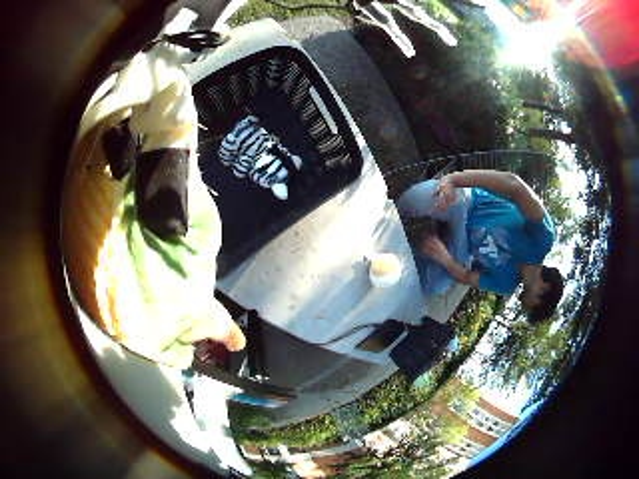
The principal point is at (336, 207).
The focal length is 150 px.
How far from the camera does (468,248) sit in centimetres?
67.2

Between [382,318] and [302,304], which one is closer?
[302,304]

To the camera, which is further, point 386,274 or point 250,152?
point 386,274

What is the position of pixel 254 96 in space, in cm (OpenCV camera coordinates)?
(-18.6, -28.5, 26.0)

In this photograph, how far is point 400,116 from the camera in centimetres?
105.4

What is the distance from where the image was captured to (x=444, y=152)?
42.40 inches

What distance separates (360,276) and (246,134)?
526mm

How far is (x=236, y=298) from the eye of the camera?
0.354 meters

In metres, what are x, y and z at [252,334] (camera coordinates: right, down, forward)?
(-0.297, 0.418, 0.414)

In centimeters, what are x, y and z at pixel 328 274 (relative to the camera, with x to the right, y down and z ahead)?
(-1.8, 17.4, 45.8)

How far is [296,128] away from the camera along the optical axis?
0.323m

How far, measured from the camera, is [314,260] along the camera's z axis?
426 millimetres

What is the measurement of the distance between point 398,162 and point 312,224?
3.490 feet

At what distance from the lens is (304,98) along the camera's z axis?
0.258 metres

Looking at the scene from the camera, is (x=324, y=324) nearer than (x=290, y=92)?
No

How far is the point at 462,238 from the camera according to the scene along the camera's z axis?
0.656m

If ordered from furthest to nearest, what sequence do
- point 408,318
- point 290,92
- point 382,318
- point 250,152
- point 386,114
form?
point 386,114
point 408,318
point 382,318
point 290,92
point 250,152

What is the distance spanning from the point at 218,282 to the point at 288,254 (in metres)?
0.217

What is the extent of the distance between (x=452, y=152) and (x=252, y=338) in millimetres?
1769

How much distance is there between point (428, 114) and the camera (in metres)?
0.962

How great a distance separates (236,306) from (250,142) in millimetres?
662

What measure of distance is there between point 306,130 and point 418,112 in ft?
4.084

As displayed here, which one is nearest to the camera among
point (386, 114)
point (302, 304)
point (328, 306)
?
point (302, 304)
